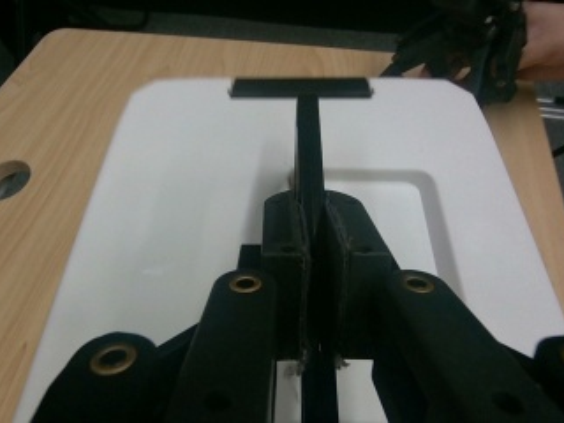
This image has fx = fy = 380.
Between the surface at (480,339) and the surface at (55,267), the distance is 34 cm.
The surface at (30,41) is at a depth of 127 cm.
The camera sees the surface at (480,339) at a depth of 6 cm.
